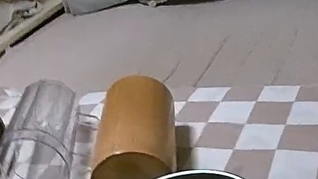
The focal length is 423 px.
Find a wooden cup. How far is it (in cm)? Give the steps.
Location: (133, 136)
Edge pixels: (96, 139), (176, 144)
Apparent size = √((176 - 96)² + (144 - 139)²) = 80 px
True size ≈ 6.5 cm
Depth = focal length · true size / apparent size = 423 · 6.5 / 80 = 34.4 cm
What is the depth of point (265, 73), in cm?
63.3
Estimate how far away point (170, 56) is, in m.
0.769
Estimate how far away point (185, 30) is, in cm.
85.7
